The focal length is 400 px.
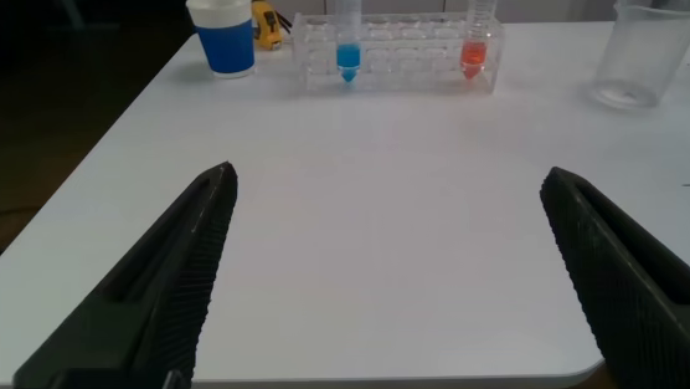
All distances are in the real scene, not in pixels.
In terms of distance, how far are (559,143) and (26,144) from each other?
2219 millimetres

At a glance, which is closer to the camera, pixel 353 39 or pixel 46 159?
pixel 353 39

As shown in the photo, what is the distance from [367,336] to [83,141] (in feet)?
6.68

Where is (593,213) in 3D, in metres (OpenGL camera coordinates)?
(0.057, -0.004, -0.090)

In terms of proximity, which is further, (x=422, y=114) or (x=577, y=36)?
(x=577, y=36)

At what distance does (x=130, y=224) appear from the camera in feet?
1.07

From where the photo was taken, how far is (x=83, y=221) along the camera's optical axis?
331 mm

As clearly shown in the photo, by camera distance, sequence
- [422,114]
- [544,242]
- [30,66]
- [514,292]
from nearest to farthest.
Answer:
1. [514,292]
2. [544,242]
3. [422,114]
4. [30,66]

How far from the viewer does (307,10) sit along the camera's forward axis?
4.359 ft

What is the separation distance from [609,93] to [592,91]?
0.03 metres

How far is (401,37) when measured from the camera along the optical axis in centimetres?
45.1

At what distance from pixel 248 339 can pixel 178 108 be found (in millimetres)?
324

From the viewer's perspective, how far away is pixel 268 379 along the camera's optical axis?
0.742 ft

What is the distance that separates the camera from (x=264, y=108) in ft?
1.52

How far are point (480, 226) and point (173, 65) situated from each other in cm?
47.9

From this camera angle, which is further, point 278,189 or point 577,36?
point 577,36

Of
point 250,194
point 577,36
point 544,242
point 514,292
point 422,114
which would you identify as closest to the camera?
point 514,292

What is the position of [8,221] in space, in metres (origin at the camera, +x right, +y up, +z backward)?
(-1.217, -0.099, -1.457)

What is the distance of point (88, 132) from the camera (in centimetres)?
190.2

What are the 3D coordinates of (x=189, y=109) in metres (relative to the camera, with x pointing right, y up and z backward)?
(-0.180, 0.098, -0.467)

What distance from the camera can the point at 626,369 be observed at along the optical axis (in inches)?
2.98

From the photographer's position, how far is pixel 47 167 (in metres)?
1.70

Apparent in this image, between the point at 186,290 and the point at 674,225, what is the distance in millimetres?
364
